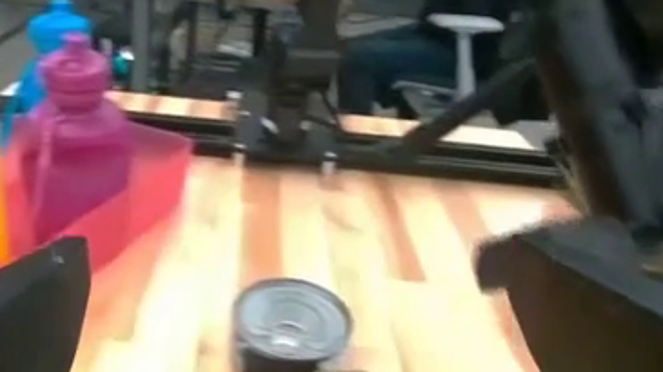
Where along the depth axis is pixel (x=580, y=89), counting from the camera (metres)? Estimated at 0.280 metres.
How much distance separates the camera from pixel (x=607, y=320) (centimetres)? Around 8.8 centimetres.
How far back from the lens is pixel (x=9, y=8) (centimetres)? Around 387.9 centimetres.
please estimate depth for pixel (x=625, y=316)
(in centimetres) Depth: 8.5 centimetres.
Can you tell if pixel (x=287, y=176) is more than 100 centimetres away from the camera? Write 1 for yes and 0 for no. 0
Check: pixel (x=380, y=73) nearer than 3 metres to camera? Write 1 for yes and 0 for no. 1
